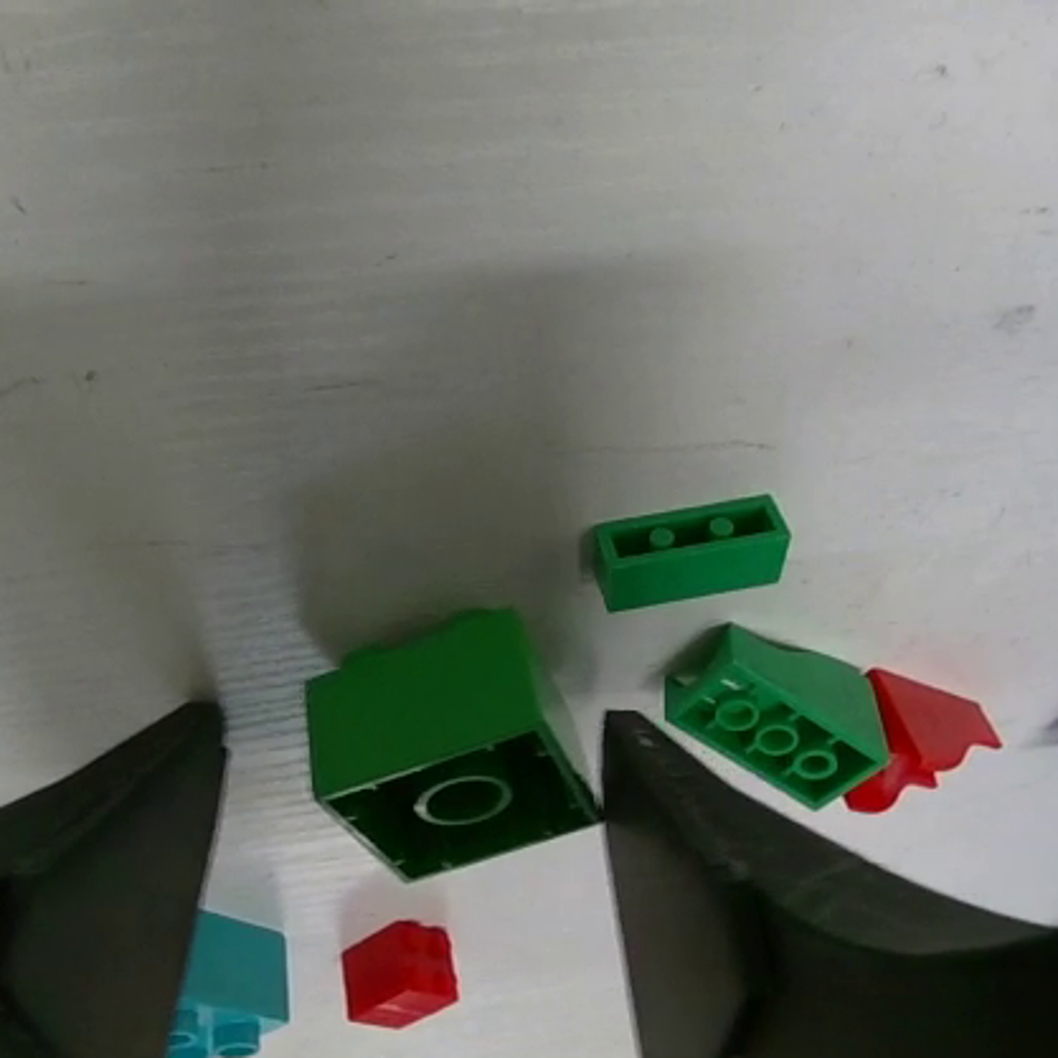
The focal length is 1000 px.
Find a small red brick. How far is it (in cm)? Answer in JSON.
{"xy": [397, 970], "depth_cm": 21.4}
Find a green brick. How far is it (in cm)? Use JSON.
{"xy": [442, 734], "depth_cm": 13.0}
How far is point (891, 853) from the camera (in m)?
0.23
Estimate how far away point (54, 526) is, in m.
0.12
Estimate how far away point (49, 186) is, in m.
0.09
